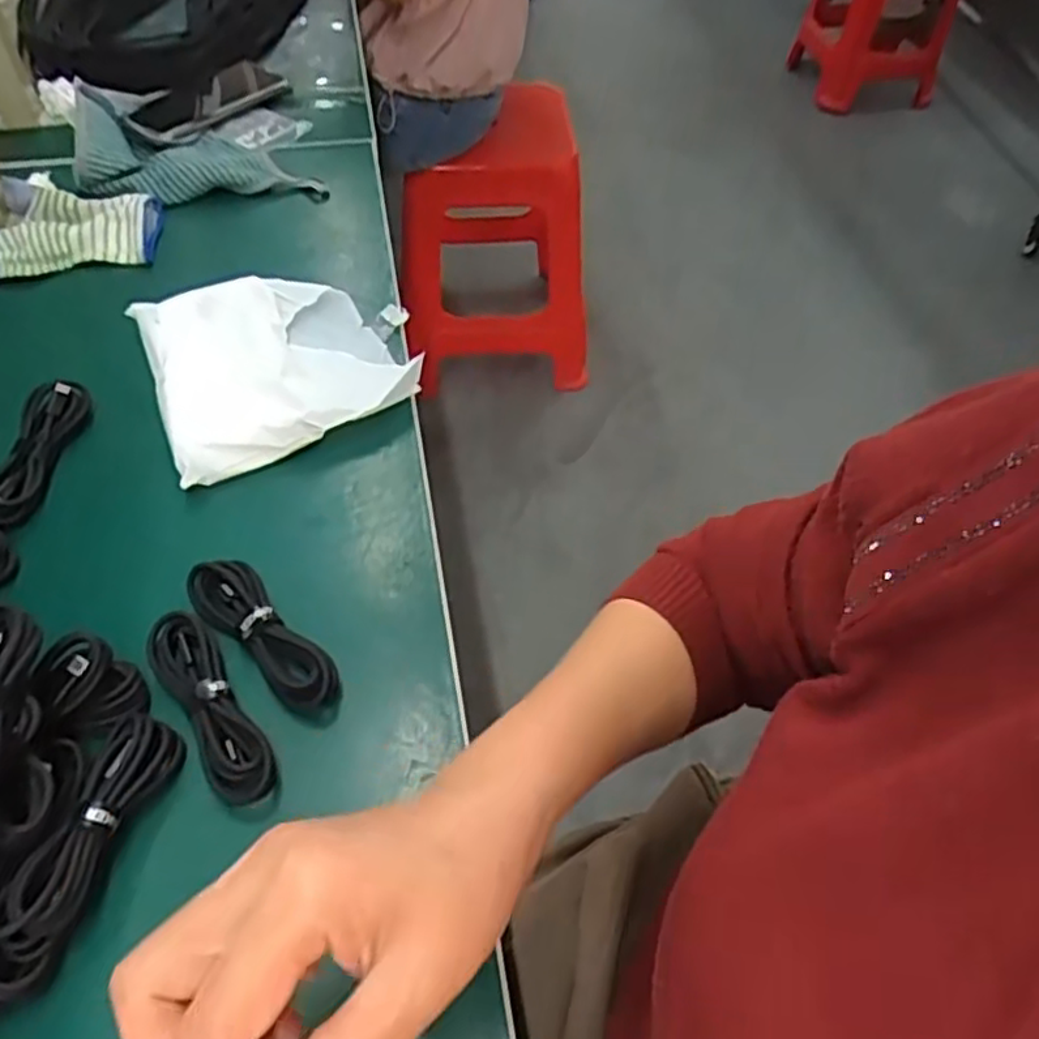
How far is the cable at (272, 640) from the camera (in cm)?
45.1
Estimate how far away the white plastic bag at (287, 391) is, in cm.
57.3
